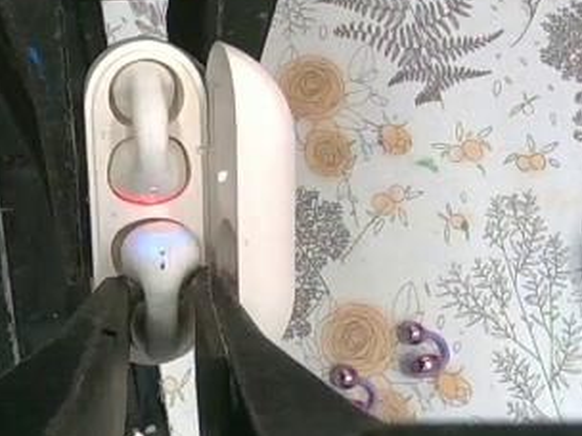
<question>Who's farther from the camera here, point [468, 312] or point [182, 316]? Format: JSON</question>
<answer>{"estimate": "point [468, 312]"}</answer>
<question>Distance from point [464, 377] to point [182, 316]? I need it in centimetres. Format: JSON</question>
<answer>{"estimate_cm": 31.1}</answer>
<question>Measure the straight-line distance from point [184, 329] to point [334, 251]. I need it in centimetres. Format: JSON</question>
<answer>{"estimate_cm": 29.1}</answer>
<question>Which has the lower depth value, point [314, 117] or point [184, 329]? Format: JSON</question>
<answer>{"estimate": "point [184, 329]"}</answer>
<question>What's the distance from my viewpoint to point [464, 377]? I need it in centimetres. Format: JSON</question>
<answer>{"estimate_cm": 42.3}</answer>
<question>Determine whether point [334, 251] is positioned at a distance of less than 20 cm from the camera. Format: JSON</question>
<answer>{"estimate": false}</answer>
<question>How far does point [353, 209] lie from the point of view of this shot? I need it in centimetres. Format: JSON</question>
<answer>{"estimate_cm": 43.5}</answer>
